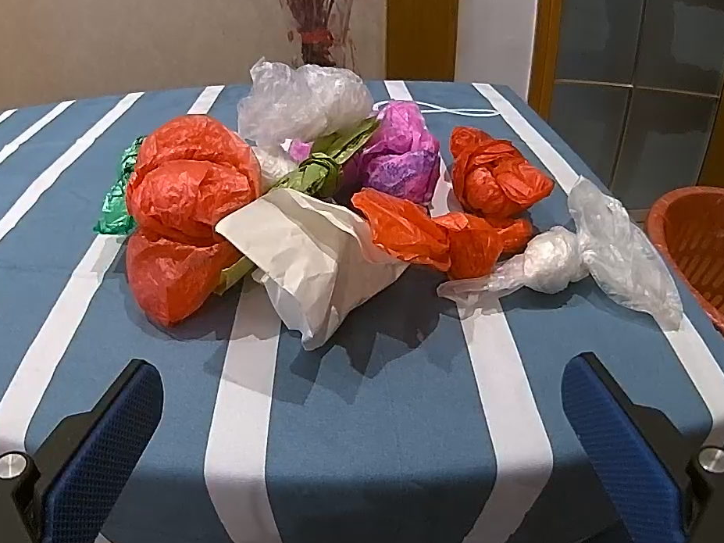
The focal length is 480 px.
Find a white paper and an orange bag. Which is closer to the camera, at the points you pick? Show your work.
White paper: at (319, 263), depth ≈ 24.0 cm
Orange bag: at (198, 172), depth ≈ 26.4 cm
Compare the depths: 24.0 < 26.4
Closer to the camera: white paper
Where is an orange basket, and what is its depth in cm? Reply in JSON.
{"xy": [718, 249], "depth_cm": 45.7}
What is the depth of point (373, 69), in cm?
108.7
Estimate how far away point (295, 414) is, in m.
0.218
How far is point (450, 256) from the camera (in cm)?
27.6
